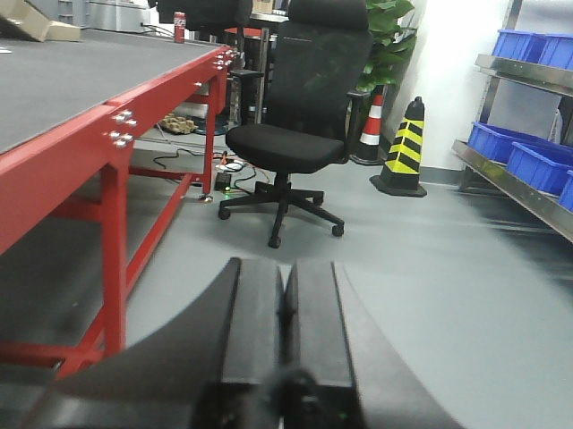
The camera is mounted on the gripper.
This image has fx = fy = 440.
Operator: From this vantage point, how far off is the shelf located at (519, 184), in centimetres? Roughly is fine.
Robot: around 216cm
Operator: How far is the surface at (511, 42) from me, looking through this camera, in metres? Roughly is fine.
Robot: around 2.37m
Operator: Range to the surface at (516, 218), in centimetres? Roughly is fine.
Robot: around 266cm
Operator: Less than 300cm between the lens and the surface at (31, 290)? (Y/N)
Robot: Y
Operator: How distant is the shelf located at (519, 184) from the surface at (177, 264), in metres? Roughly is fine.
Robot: around 1.66m
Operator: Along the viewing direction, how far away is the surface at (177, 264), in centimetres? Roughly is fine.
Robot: around 177cm
